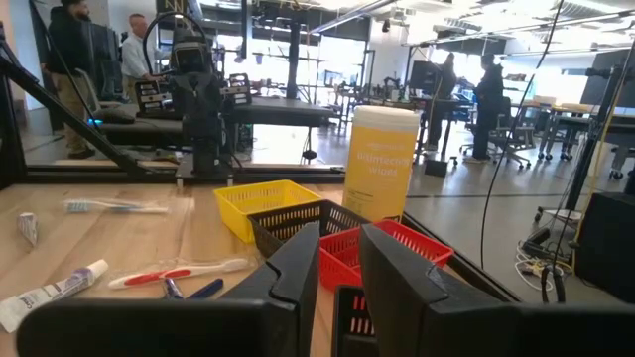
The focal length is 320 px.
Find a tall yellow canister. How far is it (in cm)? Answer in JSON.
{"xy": [384, 125], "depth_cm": 48.7}
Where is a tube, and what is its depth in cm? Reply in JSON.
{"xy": [16, 306], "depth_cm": 31.0}
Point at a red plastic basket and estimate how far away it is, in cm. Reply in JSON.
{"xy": [340, 273], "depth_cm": 36.5}
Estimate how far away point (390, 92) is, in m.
4.180
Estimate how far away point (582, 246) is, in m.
1.959
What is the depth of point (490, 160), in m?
4.590
